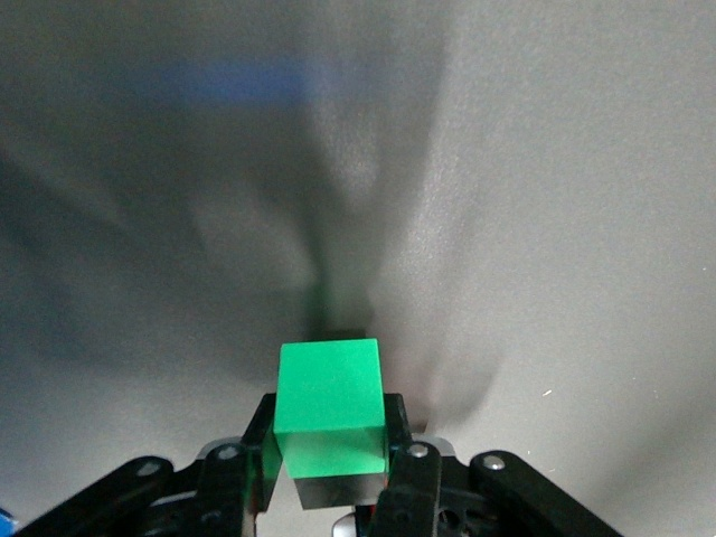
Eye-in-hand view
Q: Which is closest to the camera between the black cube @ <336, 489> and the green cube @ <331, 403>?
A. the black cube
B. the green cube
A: B
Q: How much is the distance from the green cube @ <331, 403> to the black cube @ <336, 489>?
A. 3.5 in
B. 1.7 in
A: B
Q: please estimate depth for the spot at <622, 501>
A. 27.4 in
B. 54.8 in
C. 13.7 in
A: C
